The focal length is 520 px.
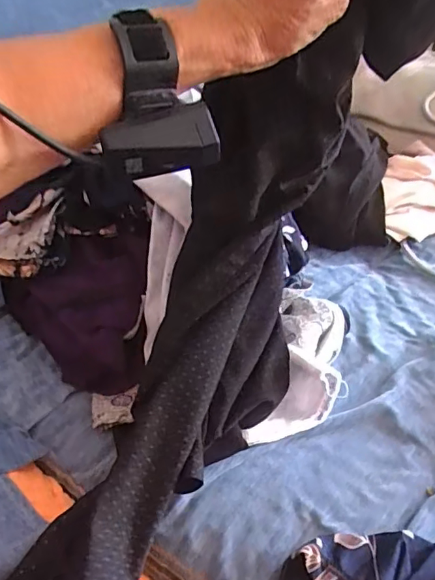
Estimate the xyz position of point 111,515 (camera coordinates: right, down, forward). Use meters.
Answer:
(-0.078, 0.165, 0.362)

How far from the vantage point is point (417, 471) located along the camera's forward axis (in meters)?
0.449

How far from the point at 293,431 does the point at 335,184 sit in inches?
15.98

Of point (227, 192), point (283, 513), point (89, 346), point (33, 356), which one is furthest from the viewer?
point (33, 356)

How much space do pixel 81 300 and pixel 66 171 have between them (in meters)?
0.133

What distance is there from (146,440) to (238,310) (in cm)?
13.5

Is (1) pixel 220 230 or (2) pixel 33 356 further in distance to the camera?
(2) pixel 33 356

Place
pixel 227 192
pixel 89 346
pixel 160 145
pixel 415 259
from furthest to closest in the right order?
pixel 415 259
pixel 89 346
pixel 227 192
pixel 160 145

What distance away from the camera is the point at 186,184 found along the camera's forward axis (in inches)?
20.86

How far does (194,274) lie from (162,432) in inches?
5.41

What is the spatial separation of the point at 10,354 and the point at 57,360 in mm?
72

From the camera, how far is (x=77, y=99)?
33.2cm

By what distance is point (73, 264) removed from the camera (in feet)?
1.728

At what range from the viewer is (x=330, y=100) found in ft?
1.422

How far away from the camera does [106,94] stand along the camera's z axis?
1.129 feet

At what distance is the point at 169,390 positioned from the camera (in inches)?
16.44

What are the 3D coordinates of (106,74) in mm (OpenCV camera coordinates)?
(-66, -123, 339)

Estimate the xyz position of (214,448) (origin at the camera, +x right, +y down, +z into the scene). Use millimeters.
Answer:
(-3, 140, 444)

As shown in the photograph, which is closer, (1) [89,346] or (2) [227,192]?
(2) [227,192]

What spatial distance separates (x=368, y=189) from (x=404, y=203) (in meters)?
0.052

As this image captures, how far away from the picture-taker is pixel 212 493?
1.391 ft

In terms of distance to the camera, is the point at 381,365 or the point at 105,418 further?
the point at 381,365

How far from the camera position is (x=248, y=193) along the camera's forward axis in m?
0.443
